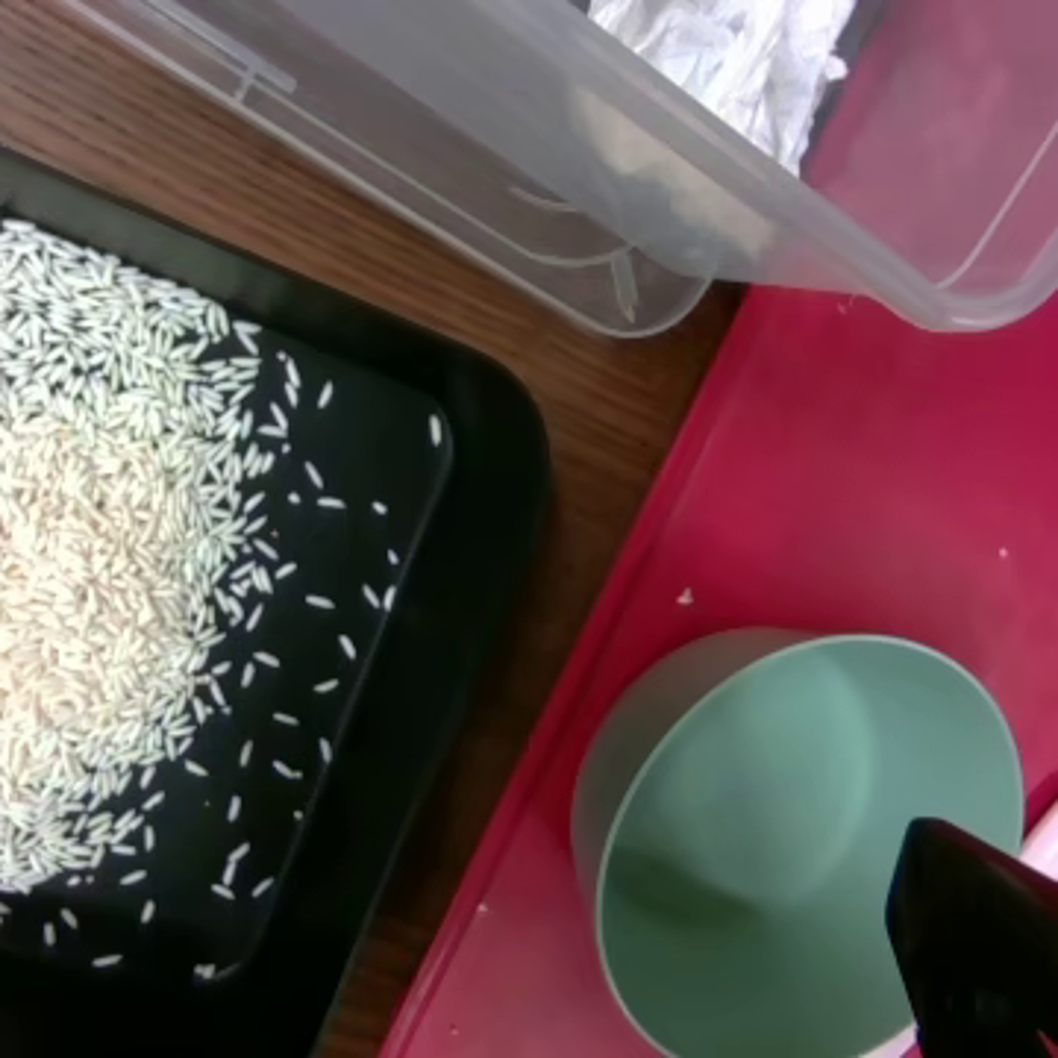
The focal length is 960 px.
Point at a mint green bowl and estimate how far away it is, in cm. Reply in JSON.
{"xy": [792, 739], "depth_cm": 27.6}
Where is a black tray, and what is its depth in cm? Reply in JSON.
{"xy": [465, 498], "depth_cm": 23.4}
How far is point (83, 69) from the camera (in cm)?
20.2
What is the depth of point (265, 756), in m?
0.24
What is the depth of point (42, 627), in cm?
21.9
